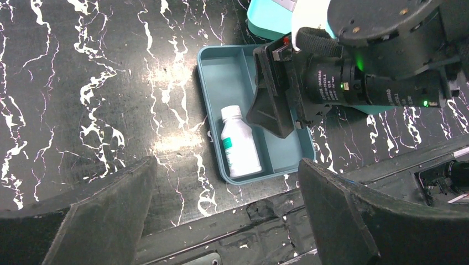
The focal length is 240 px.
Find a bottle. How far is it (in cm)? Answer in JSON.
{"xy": [239, 145], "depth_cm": 33.0}
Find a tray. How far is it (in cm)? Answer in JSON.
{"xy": [235, 72], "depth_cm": 40.2}
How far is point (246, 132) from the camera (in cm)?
34.0
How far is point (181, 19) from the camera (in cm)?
39.7
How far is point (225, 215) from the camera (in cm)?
34.5
